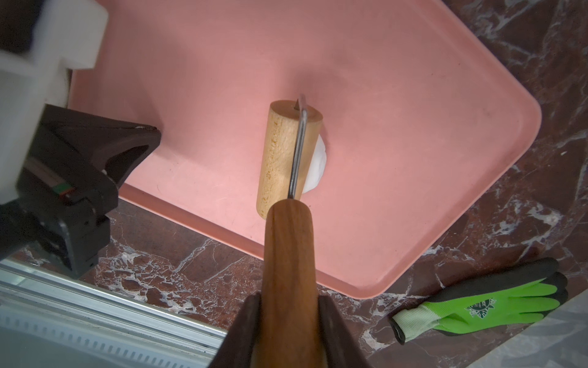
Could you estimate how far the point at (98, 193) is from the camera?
11.0 centimetres
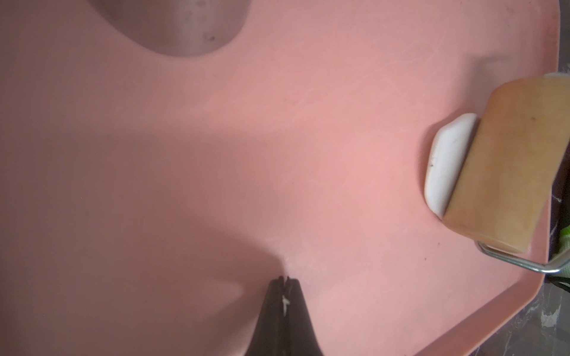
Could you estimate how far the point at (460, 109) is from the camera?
14.3 centimetres
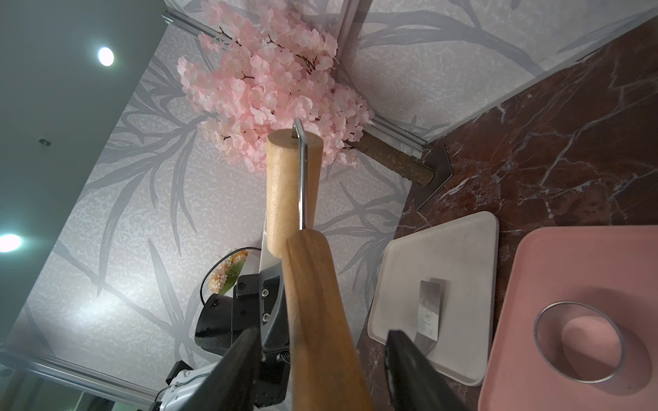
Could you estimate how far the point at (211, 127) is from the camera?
61.3 centimetres
